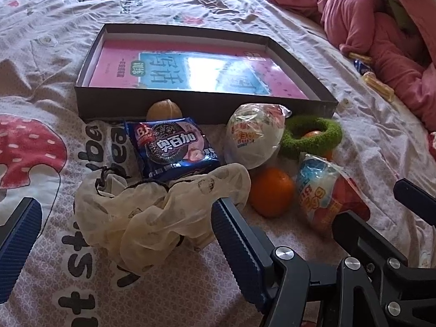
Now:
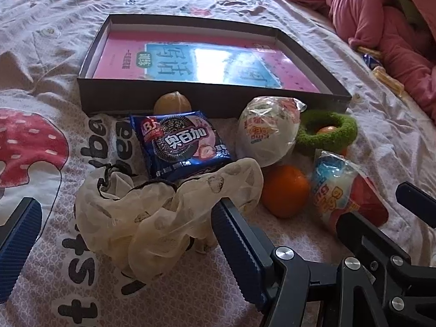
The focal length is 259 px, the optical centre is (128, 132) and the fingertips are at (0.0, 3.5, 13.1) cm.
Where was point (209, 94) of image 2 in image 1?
[199, 102]
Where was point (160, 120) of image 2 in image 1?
[152, 126]
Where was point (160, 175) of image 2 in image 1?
[152, 176]
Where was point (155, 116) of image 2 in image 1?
[148, 122]
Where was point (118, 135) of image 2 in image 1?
[113, 140]
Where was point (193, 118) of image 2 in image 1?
[183, 124]
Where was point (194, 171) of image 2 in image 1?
[184, 172]
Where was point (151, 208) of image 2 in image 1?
[143, 205]
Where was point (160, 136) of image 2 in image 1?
[152, 140]
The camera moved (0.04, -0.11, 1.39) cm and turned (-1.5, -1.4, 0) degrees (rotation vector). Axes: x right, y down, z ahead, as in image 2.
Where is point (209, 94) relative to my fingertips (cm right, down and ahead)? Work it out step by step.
Same point in image 1: (199, 102)
Lens distortion: small
Corrected for the turn = (199, 102) rotated by (1.5, 1.4, 0) degrees = (206, 95)
Disparity in x = 206 − 209 = -3 px, too small to triangulate
Depth by eye ≈ 22.0 cm
Right of the camera ≈ 7.2 cm
Down from the camera ≈ -3.3 cm
Offset = (right, down, depth) − fingertips = (7.2, -3.3, 22.0) − (0.0, 3.5, 13.1) = (7.2, -6.8, 8.9) cm
Between the fingers? no
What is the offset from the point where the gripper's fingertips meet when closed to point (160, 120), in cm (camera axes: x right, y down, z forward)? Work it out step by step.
Same point in image 1: (152, 126)
Lens distortion: small
Corrected for the turn = (152, 126) rotated by (1.5, 1.4, 0) degrees = (158, 119)
Disparity in x = 158 − 160 = -2 px, too small to triangulate
Depth by eye ≈ 18.5 cm
Right of the camera = (x − centre x) × depth ÷ focal length = (160 − 128) × 18.5 ÷ 259 = 2.3 cm
Down from the camera = (y − centre y) × depth ÷ focal length = (120 − 132) × 18.5 ÷ 259 = -0.9 cm
Offset = (right, down, depth) − fingertips = (2.3, -0.9, 18.5) − (0.0, 3.5, 13.1) = (2.3, -4.4, 5.4) cm
Between the fingers? no
